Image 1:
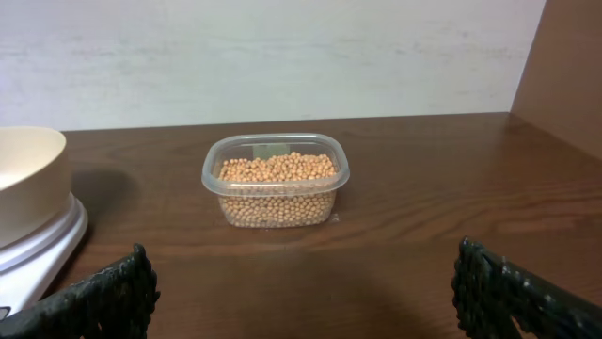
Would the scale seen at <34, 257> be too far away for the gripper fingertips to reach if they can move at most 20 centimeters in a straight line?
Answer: yes
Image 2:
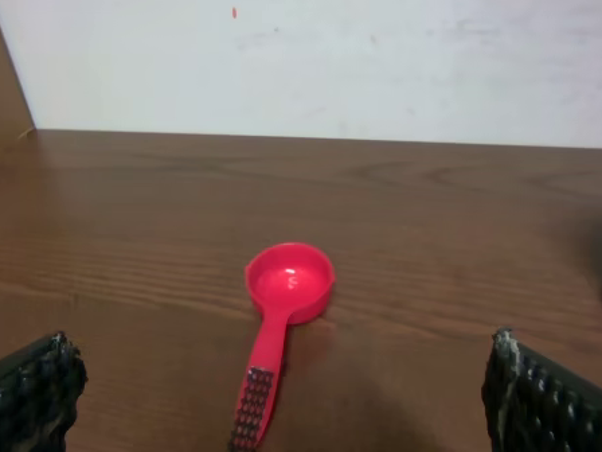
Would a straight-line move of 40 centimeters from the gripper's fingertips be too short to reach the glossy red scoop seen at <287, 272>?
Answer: no
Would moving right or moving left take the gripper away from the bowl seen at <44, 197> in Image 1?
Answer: right
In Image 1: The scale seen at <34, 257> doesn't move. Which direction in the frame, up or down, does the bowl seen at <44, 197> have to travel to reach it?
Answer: down
